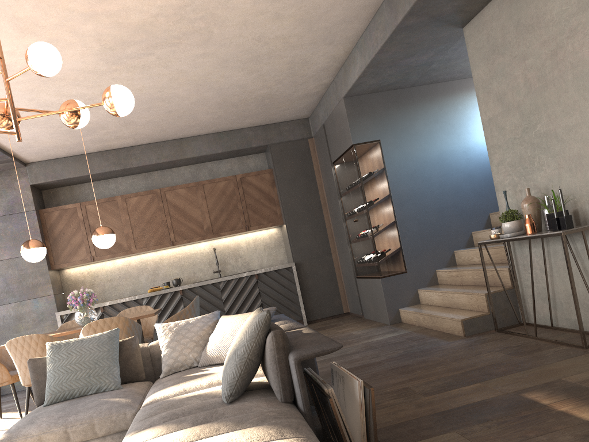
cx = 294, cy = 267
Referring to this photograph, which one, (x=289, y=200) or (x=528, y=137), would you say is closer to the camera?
(x=528, y=137)

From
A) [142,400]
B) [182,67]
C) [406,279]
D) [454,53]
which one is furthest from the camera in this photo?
[406,279]

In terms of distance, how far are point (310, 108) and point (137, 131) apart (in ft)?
7.91

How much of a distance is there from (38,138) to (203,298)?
9.57 ft

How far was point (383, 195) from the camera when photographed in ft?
19.9

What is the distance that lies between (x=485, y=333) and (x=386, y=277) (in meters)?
1.69

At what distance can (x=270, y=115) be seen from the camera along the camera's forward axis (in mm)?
7195

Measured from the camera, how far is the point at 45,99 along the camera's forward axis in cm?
504

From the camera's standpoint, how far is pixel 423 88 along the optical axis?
20.3 feet

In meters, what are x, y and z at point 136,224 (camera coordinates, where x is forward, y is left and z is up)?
(7.39, 2.30, 0.62)

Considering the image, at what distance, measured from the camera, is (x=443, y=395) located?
313 centimetres

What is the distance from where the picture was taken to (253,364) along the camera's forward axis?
2568 millimetres

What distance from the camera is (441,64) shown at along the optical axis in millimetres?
5557

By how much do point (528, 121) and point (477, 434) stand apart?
107 inches

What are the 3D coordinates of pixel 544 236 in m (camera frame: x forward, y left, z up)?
(3.63, -1.79, 0.22)

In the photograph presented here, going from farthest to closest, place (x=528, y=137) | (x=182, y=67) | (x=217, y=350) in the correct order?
(x=182, y=67)
(x=528, y=137)
(x=217, y=350)

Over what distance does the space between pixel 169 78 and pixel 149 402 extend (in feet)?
11.3

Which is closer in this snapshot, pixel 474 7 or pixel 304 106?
pixel 474 7

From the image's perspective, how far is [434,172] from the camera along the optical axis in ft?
20.3

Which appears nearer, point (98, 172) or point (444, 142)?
point (444, 142)

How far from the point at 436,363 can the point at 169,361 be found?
2004 millimetres

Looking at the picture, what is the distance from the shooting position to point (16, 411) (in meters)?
5.55

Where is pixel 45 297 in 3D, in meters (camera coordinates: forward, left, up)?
(7.03, 3.45, -0.42)
